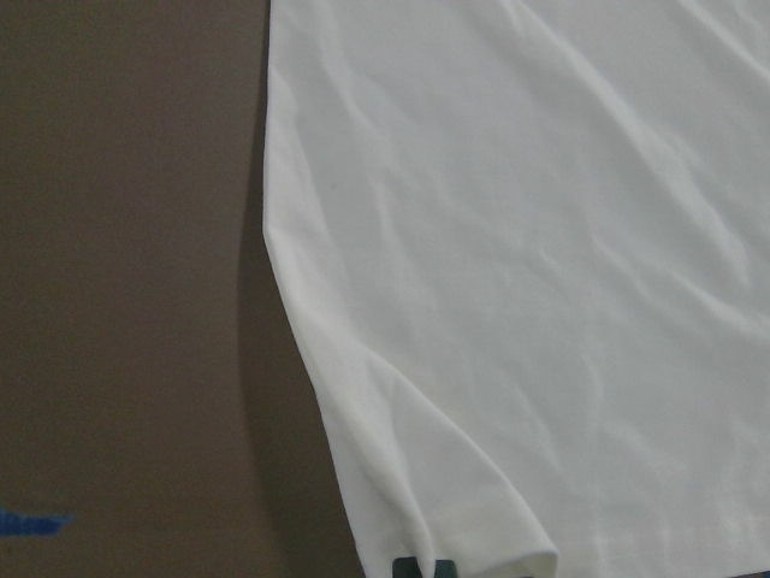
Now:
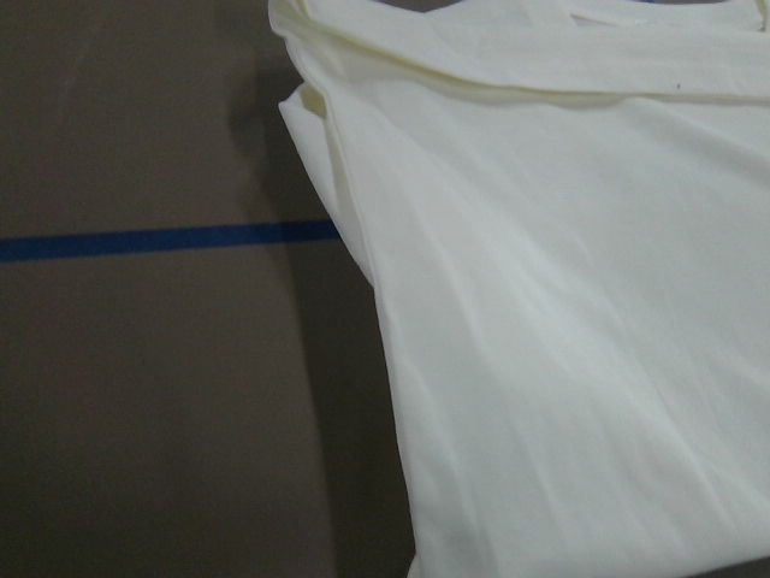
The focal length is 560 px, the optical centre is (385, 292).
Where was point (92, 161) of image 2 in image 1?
out of view
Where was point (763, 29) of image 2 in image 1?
out of view
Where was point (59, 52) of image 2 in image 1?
out of view
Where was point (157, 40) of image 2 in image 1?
out of view
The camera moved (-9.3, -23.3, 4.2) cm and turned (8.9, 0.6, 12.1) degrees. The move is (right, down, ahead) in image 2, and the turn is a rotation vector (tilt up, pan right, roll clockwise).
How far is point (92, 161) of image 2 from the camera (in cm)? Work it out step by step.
Same point in image 1: out of view, so can't triangulate
Depth ≈ 23.3 cm
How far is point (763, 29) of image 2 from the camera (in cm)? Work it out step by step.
Same point in image 1: out of view, so can't triangulate
Depth ≈ 36.0 cm
